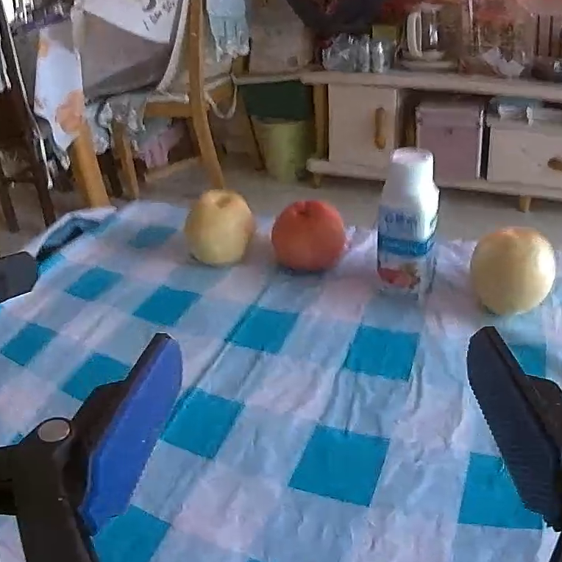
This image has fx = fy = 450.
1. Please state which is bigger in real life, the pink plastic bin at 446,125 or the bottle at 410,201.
the pink plastic bin
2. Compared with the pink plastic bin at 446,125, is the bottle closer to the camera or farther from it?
closer
